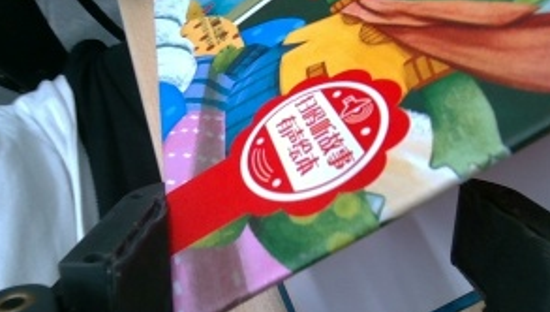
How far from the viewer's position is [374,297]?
0.410ft

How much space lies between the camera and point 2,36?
0.399m

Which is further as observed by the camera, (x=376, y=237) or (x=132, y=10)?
(x=132, y=10)

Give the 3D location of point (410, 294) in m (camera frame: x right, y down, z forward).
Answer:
(0.041, 0.042, 0.122)

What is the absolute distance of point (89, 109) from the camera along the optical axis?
29.2cm

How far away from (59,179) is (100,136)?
0.043m

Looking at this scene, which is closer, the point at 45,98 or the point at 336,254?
the point at 336,254

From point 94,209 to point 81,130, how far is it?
0.063 meters

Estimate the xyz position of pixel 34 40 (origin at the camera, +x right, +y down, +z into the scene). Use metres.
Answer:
(-0.246, -0.118, 0.426)

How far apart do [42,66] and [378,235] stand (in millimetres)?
429

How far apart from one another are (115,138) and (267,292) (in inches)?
7.32

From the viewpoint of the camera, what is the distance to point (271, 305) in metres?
0.135

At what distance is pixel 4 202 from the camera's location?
217 millimetres

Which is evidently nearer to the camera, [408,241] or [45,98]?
[408,241]

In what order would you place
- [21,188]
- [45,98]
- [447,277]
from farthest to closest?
[45,98] > [21,188] > [447,277]

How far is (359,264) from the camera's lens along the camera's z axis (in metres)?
0.131

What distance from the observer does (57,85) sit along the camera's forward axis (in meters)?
0.319

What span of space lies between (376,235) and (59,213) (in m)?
0.189

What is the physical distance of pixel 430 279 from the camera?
0.122 m

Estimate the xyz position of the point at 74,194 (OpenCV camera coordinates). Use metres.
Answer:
(-0.122, 0.023, 0.248)

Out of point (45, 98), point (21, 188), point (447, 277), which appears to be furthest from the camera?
point (45, 98)

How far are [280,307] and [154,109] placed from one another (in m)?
0.109

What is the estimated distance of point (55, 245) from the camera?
226mm
